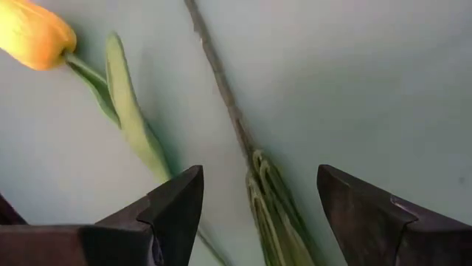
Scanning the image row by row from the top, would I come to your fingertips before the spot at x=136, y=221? yes
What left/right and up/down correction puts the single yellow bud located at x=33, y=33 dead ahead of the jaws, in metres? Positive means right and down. -0.124, -0.063
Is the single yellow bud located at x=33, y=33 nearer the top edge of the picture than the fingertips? yes
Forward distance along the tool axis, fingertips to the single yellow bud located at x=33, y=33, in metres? 0.046
